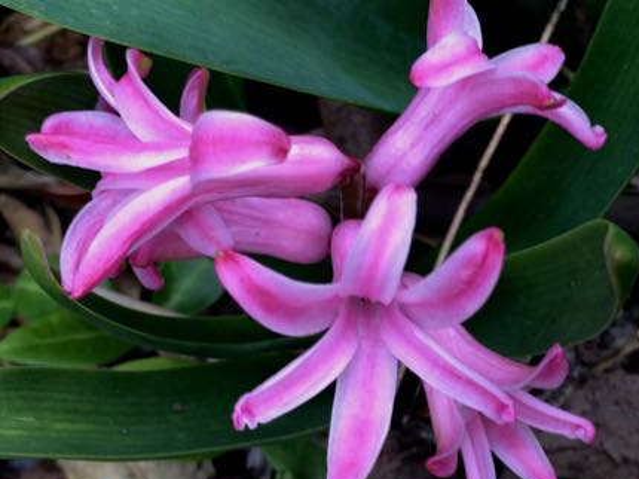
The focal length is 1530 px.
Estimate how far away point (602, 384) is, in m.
0.26
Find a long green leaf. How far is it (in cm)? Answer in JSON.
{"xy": [155, 323], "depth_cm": 22.8}
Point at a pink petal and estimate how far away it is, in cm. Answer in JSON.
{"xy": [360, 411], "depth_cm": 19.0}
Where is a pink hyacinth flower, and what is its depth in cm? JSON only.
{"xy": [182, 179], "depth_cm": 18.8}
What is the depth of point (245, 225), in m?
0.20
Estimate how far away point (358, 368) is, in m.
0.19
